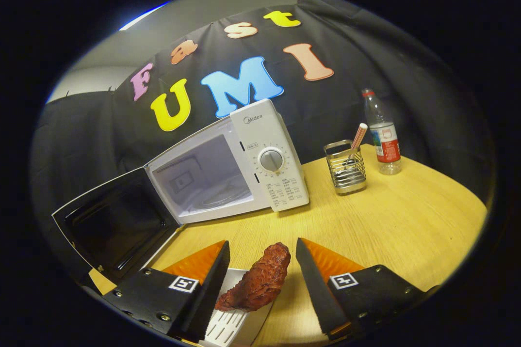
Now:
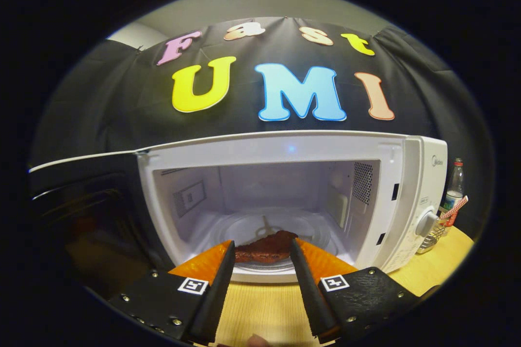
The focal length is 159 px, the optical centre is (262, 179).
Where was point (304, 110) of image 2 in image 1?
[246, 99]
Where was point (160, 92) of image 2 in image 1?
[149, 122]
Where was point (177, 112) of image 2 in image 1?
[166, 132]
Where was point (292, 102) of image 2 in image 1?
[235, 97]
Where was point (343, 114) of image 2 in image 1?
[280, 89]
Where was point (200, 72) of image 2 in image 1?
[167, 98]
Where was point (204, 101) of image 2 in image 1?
[179, 119]
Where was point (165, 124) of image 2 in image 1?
[162, 143]
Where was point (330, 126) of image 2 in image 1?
hidden
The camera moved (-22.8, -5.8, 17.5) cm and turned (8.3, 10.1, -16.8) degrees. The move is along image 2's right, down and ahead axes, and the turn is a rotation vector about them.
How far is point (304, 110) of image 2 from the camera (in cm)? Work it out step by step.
Same point in image 1: (246, 99)
Lens distortion: too large to triangulate
Depth by eye ≈ 50.3 cm
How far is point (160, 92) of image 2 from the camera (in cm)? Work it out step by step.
Same point in image 1: (149, 122)
Lens distortion: too large to triangulate
Depth by eye ≈ 51.0 cm
